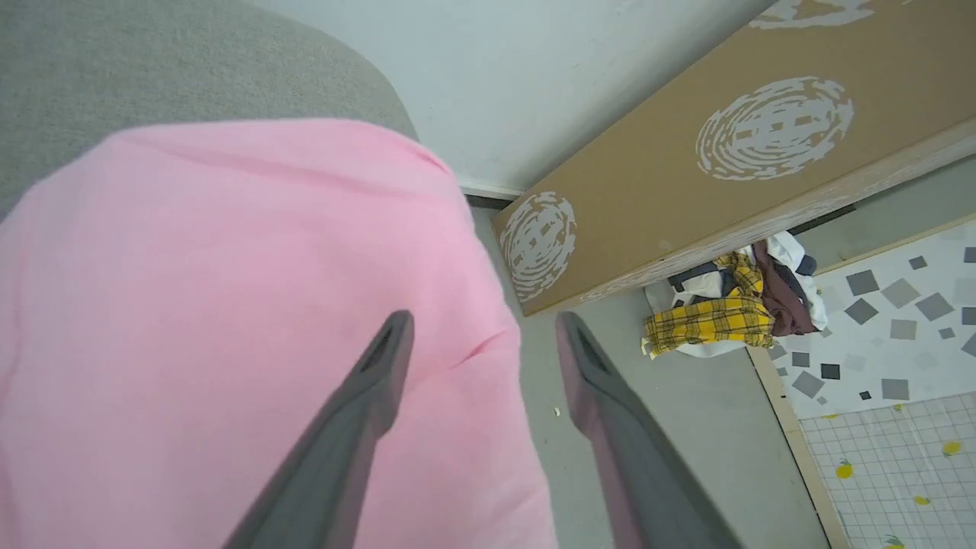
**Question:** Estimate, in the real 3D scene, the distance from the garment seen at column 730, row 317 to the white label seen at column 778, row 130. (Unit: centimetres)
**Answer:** 57.5 centimetres

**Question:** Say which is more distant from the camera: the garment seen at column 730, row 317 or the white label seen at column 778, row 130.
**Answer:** The garment

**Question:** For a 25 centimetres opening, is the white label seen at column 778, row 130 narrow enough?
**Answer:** Yep

